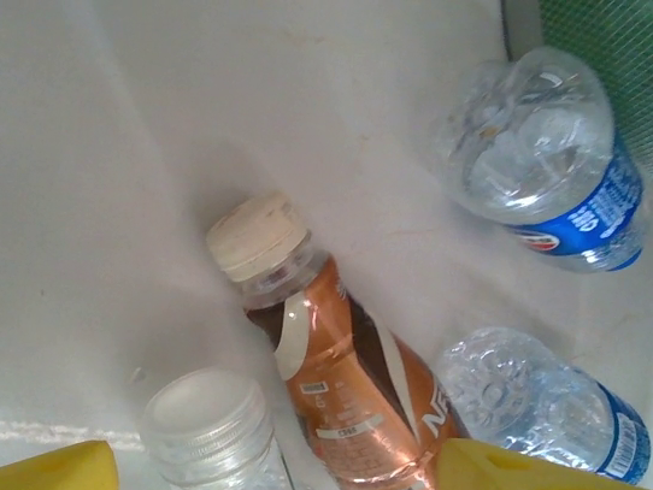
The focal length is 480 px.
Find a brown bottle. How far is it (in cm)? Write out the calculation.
Pixel: (376, 414)
Edge pixels: (301, 423), (406, 347)
Size in the image = sqrt((406 - 301)**2 + (423 - 347)**2) = 130 px
True size ~ 4.8 cm
Depth = focal length * true size / size in the image = 480 * 4.8 / 130 = 17.7 cm
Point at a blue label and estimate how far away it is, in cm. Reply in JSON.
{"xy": [603, 216], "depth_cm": 19.5}
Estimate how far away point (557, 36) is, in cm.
20.8
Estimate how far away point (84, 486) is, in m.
0.080
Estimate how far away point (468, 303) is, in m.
0.250
